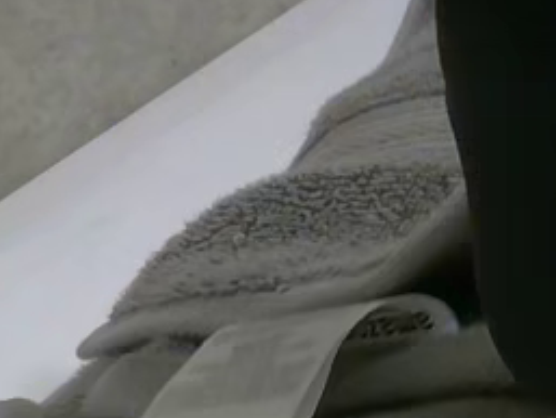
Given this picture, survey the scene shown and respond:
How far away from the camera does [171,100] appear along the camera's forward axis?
0.70m

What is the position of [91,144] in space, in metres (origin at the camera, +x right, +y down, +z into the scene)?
(-0.155, -0.054, 0.698)

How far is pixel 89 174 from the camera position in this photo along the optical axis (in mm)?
585

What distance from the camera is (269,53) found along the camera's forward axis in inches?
26.99

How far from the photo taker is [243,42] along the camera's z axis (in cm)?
83.1

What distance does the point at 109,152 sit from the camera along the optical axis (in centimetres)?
61.8

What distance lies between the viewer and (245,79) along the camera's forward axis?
2.090 ft

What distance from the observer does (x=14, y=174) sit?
2.193ft

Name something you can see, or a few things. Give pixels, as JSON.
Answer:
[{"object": "white label", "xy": [275, 367]}]

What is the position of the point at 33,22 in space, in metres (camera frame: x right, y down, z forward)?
(-0.201, -0.154, 0.685)

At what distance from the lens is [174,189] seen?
1.463 ft
